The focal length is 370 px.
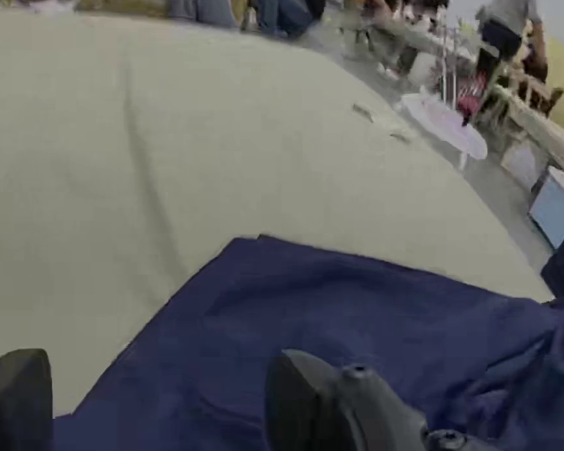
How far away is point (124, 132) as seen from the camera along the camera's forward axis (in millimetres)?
372

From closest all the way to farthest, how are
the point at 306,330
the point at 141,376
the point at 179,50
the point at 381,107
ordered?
1. the point at 141,376
2. the point at 306,330
3. the point at 179,50
4. the point at 381,107

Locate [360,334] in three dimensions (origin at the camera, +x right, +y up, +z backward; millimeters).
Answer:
(64, -83, -277)

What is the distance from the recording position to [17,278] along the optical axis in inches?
8.04

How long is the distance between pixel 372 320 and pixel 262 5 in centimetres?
273.0

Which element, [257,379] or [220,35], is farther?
[220,35]

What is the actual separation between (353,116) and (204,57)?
0.31 m

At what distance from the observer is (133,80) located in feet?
1.55

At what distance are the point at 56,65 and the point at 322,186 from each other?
1.389 ft

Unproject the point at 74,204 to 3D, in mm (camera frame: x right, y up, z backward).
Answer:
(-173, 16, -273)

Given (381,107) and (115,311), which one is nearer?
(115,311)

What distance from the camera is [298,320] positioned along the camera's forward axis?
0.26 meters

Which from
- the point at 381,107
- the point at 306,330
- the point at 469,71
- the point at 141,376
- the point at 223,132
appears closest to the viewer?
the point at 141,376

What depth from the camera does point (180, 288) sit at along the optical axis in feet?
0.82

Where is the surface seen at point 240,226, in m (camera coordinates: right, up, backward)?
(-0.038, -0.001, -0.337)

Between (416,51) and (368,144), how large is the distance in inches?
141.89

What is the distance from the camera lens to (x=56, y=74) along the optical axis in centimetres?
41.4

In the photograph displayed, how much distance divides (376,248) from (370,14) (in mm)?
4428

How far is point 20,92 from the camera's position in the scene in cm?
35.4

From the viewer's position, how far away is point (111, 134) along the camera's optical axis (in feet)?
1.18

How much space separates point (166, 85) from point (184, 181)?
0.23 metres

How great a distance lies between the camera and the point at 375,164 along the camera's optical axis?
557 millimetres

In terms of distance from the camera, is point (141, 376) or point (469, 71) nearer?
point (141, 376)
